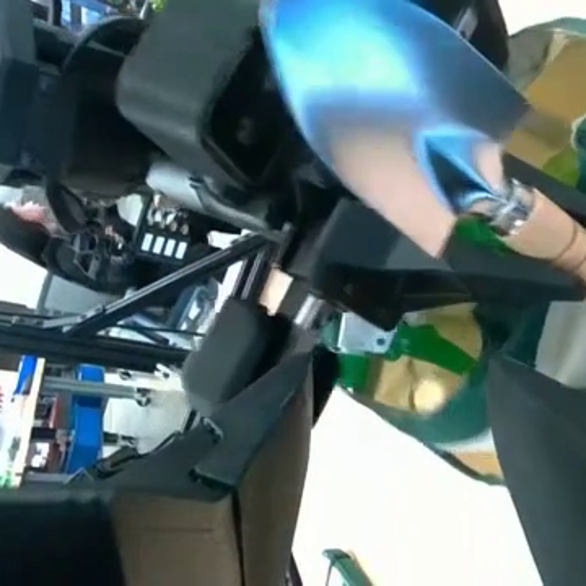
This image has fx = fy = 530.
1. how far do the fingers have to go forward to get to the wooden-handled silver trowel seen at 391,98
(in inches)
1.5 inches.
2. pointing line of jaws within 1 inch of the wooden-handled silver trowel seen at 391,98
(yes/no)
No.
